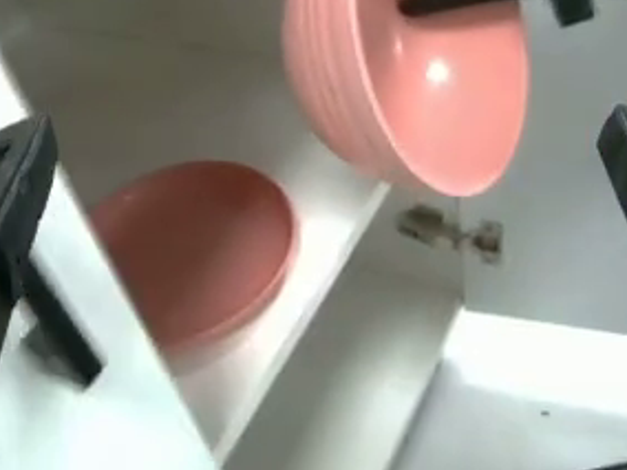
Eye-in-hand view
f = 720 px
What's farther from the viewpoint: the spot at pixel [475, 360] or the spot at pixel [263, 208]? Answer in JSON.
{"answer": "spot at pixel [475, 360]"}

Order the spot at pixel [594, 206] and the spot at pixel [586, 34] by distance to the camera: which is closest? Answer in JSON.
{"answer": "spot at pixel [586, 34]"}

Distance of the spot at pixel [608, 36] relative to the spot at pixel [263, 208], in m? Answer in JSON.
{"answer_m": 0.289}

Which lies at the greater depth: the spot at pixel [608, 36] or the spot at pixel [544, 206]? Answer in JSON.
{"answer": "spot at pixel [544, 206]"}

